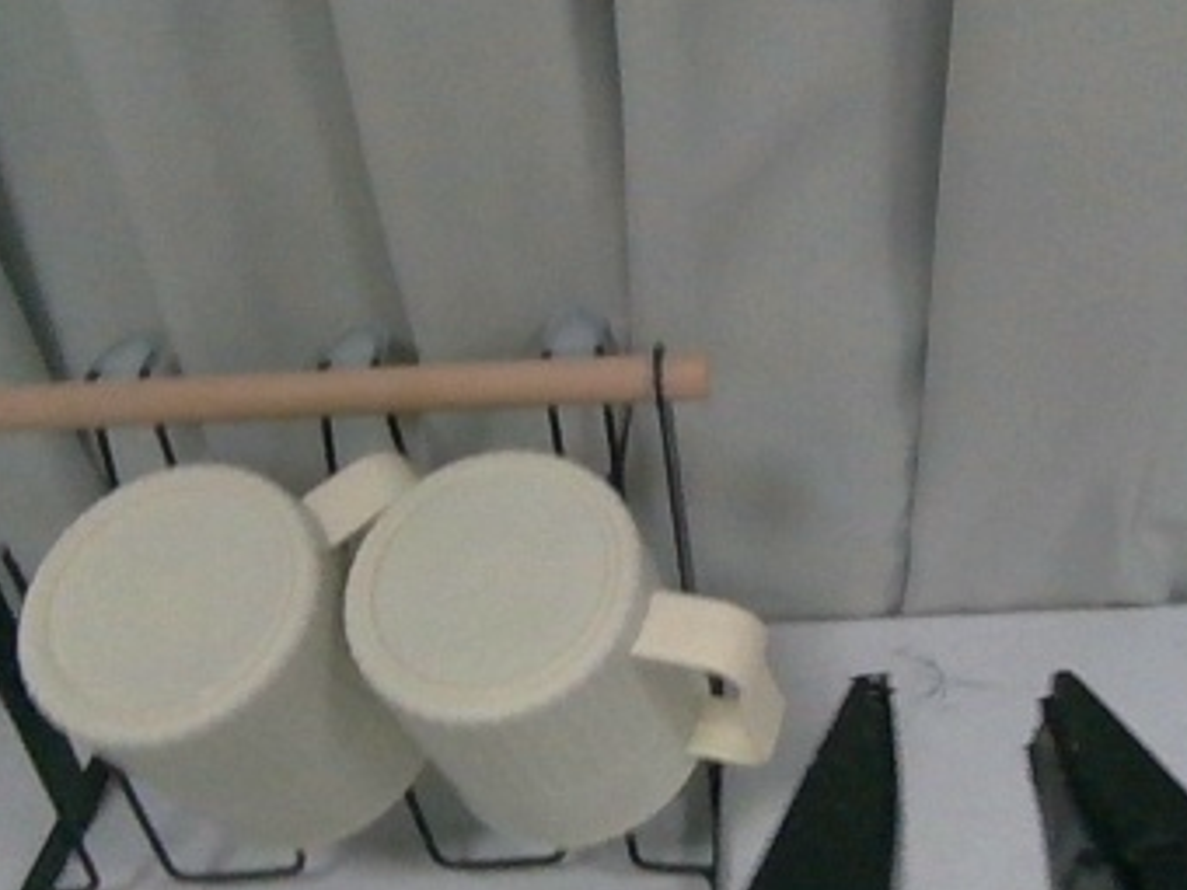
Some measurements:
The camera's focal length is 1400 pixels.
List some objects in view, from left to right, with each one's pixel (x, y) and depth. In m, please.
- cream mug: [183, 629], 0.337 m
- cream mug: [514, 616], 0.336 m

